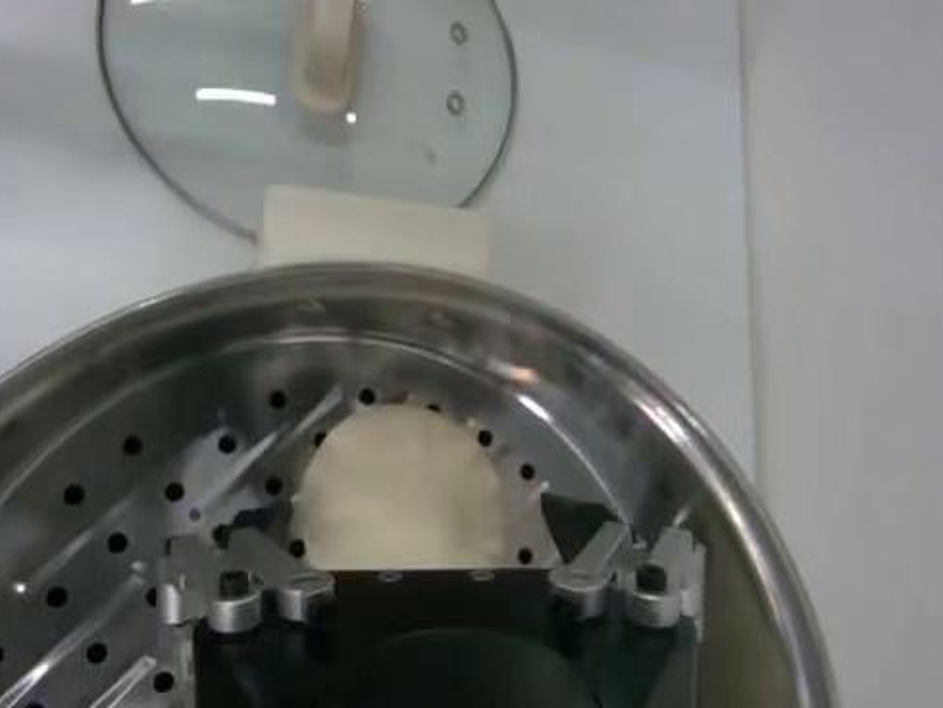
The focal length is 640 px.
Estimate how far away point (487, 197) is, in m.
0.444
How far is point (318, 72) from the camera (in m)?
0.423
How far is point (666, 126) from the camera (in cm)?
49.2
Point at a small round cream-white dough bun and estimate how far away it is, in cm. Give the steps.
Position in the image: (401, 453)
Edge pixels: (301, 487), (501, 487)
Size in pixels = 501 - 301 = 200 px
Physical size ≈ 8.3 cm
Depth = focal length * physical size / size in pixels = 640 * 8.3 / 200 = 26.6 cm
